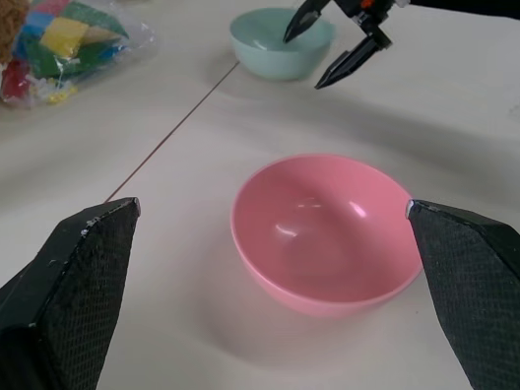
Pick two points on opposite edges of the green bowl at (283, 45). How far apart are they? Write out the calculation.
Physical size ~ 12.2 cm
Opposite edges: (230, 29), (323, 58)
Size in the image = sqrt((323 - 230)**2 + (58 - 29)**2) = 97 px
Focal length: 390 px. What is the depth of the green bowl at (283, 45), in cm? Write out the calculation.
Distance from the camera = focal length * physical size / size in the image = 390 * 12.2 / 97 = 49.1 cm
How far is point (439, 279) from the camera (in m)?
0.087
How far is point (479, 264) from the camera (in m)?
0.072
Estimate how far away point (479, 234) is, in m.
0.072
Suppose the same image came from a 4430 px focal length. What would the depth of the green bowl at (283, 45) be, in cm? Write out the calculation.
Distance from the camera = focal length * physical size / size in the image = 4430 * 12.2 / 97 = 557.2 cm
